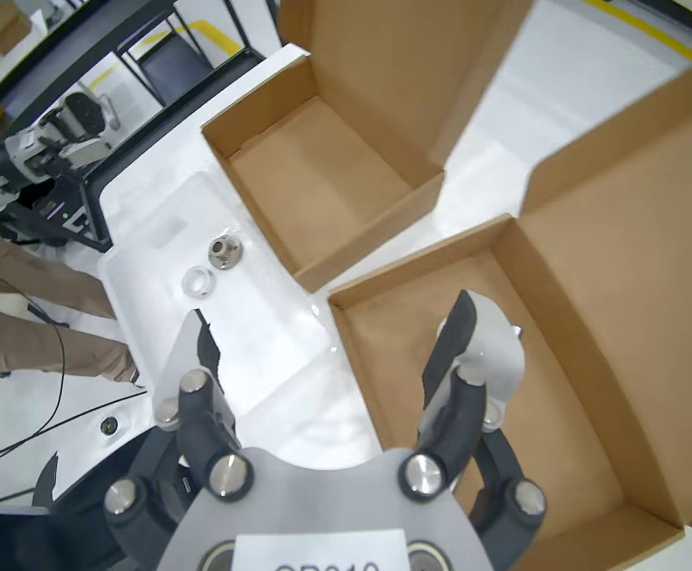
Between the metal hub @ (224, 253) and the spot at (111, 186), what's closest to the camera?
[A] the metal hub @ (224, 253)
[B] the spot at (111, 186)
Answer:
[A]
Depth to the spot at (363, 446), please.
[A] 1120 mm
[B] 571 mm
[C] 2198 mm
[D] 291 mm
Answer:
[D]
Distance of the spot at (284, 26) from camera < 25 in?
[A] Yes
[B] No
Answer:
[A]
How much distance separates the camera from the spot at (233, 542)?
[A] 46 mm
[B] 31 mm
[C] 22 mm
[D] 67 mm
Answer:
[A]
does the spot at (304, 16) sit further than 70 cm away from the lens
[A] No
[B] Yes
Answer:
[A]
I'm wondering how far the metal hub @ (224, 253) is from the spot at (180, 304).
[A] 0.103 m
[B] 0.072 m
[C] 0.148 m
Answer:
[A]
